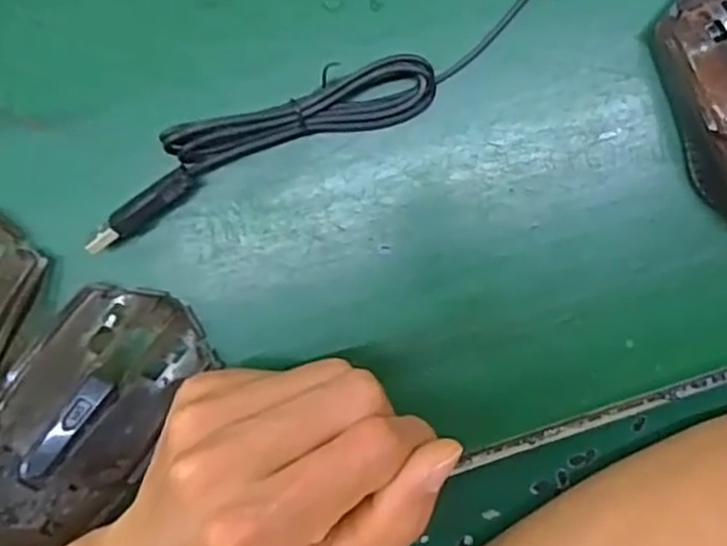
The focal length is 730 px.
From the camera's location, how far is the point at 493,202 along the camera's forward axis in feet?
0.989

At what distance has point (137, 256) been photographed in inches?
12.43

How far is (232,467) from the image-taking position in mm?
233

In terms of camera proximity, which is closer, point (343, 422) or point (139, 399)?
point (343, 422)

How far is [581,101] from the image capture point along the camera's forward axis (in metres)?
0.297

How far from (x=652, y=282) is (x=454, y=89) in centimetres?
11.9

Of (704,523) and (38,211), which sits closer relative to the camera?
(704,523)

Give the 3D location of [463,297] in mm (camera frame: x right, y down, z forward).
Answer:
(43, 10, 306)

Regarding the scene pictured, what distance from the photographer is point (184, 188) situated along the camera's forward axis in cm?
30.0

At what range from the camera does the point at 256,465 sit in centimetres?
23.4

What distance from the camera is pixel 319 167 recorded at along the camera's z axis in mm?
306

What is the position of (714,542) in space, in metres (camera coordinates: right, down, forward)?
(0.121, 0.093, 0.237)

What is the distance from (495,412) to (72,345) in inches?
6.49

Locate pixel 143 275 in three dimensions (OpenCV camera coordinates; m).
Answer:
(-0.085, 0.000, 0.317)

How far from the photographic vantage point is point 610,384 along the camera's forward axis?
1.012ft

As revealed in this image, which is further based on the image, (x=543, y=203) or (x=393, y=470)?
(x=543, y=203)

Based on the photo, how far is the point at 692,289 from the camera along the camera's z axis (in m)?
0.298

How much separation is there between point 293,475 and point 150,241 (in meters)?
0.129

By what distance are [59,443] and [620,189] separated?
23.5 cm

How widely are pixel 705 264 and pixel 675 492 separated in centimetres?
10.1

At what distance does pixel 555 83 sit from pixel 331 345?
0.475ft
